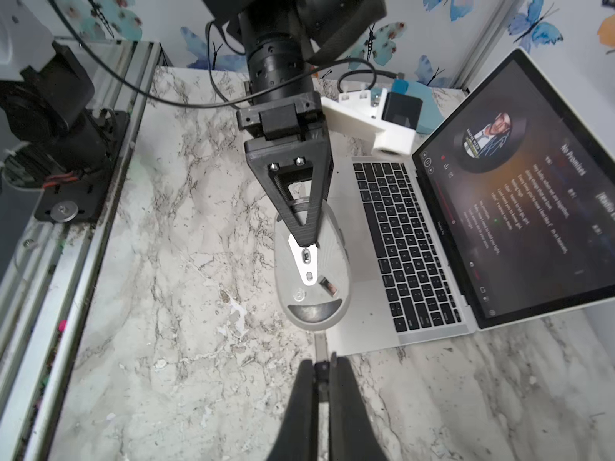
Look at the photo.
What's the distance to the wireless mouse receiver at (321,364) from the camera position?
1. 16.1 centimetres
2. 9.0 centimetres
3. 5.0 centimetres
2
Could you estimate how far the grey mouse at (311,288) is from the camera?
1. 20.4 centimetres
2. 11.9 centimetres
1
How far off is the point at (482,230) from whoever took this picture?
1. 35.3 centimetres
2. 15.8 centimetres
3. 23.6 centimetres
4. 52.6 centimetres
1
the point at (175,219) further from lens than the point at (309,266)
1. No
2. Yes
2
